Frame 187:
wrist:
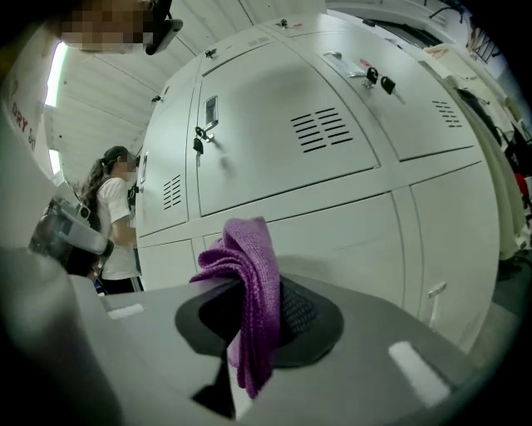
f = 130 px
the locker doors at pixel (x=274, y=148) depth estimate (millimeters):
160
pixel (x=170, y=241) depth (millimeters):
217
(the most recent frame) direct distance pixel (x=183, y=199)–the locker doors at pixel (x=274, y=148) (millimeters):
182
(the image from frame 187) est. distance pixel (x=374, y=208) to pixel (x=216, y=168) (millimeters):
225
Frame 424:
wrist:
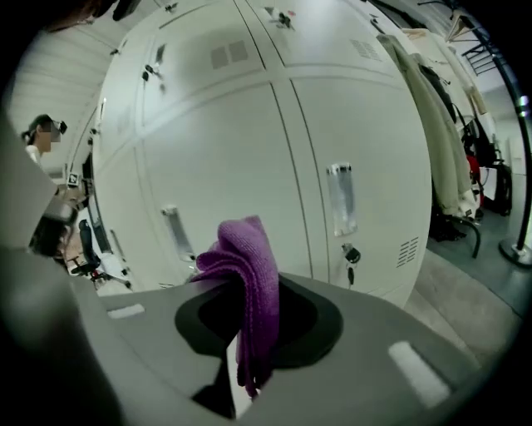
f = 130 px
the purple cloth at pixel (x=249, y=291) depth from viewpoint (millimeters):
76
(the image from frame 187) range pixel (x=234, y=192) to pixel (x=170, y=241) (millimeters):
181
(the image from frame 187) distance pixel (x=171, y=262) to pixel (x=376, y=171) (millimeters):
373
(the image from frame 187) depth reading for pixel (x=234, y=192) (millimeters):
174
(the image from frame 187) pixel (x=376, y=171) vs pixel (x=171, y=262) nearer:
pixel (x=376, y=171)
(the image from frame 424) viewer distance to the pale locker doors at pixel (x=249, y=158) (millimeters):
168
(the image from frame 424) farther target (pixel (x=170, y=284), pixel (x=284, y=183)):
pixel (x=170, y=284)
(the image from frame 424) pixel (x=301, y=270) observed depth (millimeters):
201
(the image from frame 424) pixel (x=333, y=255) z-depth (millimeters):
192
